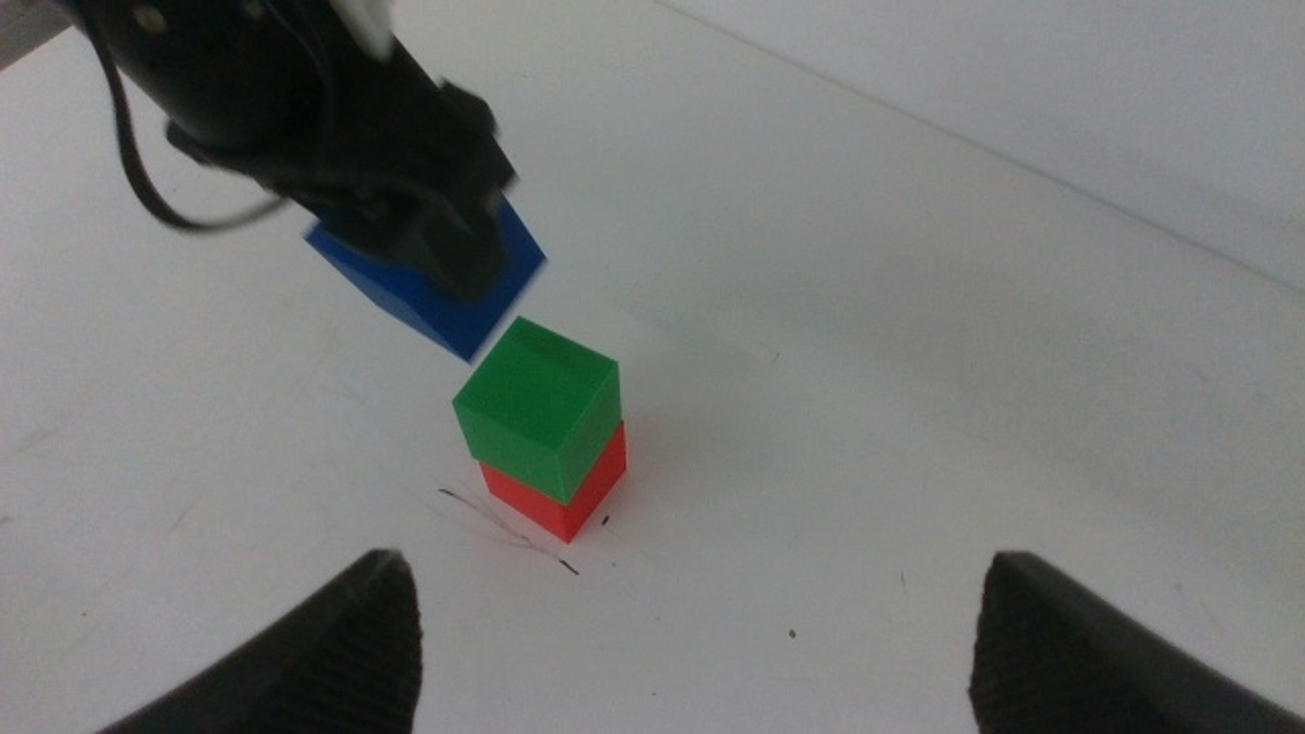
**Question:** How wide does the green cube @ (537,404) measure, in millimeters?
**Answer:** roughly 68 mm

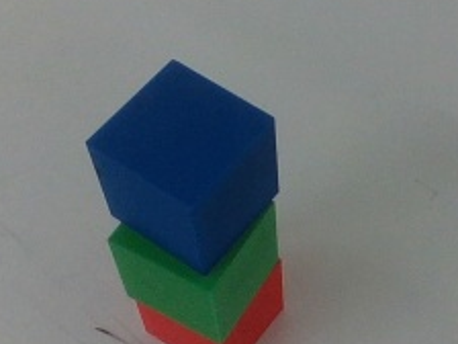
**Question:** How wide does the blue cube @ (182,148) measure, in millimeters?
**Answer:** roughly 68 mm

